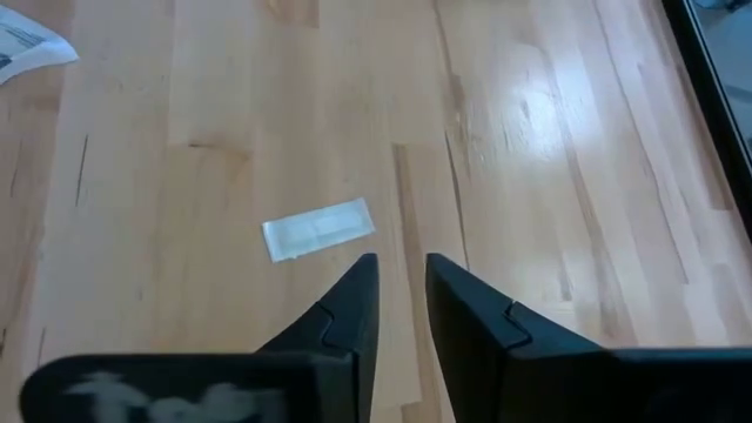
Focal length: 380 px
sensor-to-narrow pale strip near (317, 228) distance: 21.5 cm
estimated width of the narrow pale strip near (317, 228): 2.2 cm
the narrow pale strip near (317, 228) real-world length: 6.2 cm
